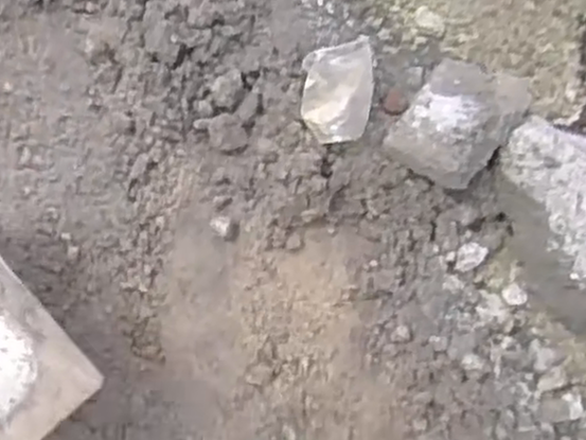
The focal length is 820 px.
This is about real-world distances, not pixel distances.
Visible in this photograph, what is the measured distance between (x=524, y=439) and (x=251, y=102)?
1.384 ft

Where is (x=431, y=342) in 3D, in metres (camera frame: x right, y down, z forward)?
(0.133, 0.118, 0.788)

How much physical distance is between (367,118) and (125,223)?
0.252m

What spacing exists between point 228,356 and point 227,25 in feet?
1.051

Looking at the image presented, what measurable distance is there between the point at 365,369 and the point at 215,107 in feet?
0.978

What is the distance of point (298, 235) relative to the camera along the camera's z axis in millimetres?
824

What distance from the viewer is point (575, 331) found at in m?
0.839

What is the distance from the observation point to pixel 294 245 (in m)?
0.823

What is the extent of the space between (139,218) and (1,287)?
18.5 cm

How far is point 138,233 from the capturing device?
792 mm

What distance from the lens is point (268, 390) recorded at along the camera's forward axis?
0.795 m

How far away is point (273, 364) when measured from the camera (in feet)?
2.619

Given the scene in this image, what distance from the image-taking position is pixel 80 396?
604 millimetres

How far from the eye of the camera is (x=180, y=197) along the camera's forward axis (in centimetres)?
80.9

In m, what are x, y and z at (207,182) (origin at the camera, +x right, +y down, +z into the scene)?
(-0.085, -0.036, 0.815)

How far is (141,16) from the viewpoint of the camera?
0.795 metres

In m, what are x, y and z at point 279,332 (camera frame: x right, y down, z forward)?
(-0.014, 0.111, 0.803)

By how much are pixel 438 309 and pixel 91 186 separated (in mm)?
353

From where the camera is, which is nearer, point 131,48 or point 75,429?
point 75,429
